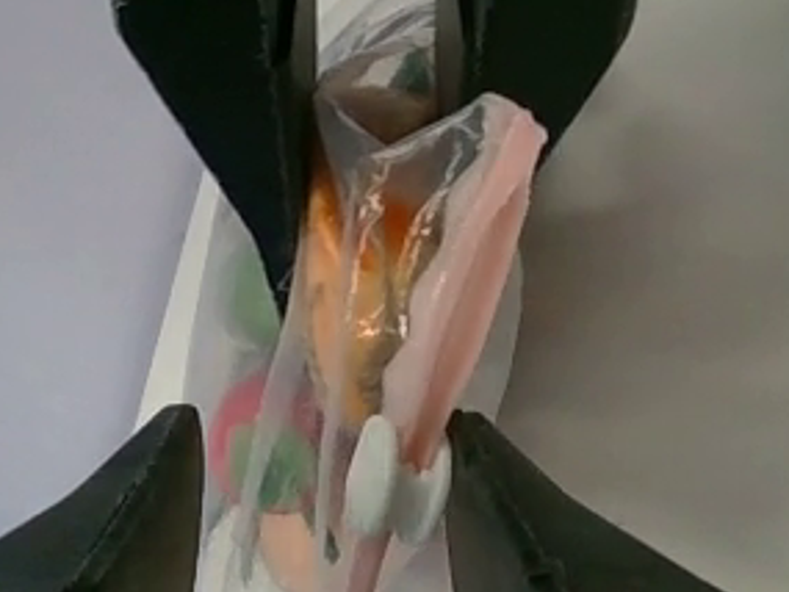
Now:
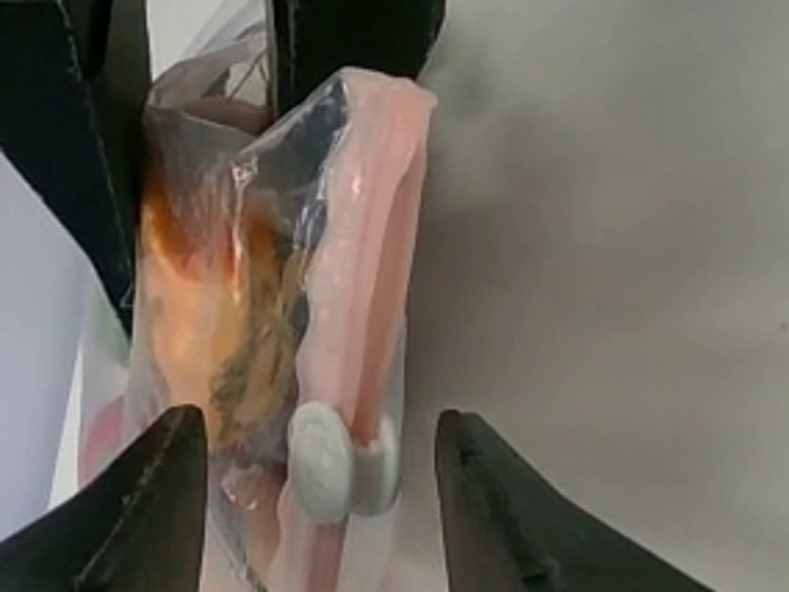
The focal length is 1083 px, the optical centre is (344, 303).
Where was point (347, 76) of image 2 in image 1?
moved
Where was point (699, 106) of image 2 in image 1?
out of view
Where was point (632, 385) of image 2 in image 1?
[737, 411]
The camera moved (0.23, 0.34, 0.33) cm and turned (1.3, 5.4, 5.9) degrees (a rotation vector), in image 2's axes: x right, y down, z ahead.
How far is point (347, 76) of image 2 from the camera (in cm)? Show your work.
In image 1: it moved, so can't triangulate
Depth: about 14.6 cm
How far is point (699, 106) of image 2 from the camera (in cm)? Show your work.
In image 1: out of view, so can't triangulate
Depth: about 27.4 cm
